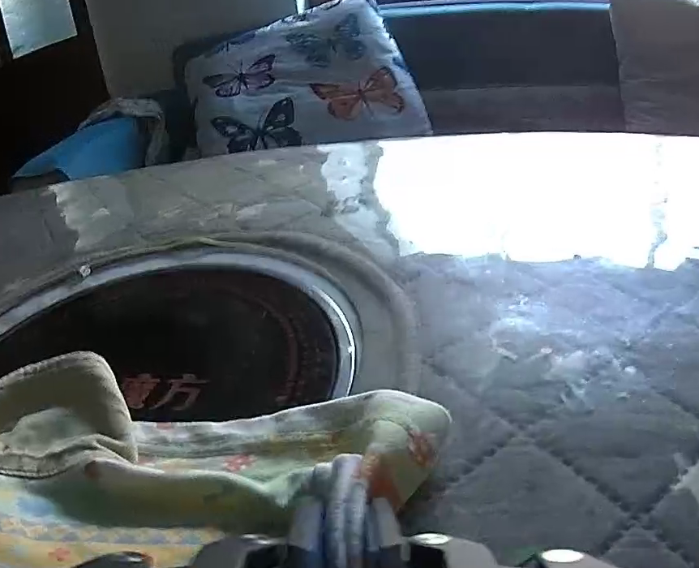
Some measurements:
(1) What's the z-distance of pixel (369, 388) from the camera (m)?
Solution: 0.233 m or so.
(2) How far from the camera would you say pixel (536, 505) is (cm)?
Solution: Roughly 16.6 cm from the viewpoint.
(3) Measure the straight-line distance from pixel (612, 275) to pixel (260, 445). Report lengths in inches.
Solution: Somewhere around 7.6 in.
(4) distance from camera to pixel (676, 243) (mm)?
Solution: That's 299 mm.
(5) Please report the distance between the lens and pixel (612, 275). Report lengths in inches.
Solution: Roughly 11.0 in.
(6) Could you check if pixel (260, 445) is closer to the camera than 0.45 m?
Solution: yes
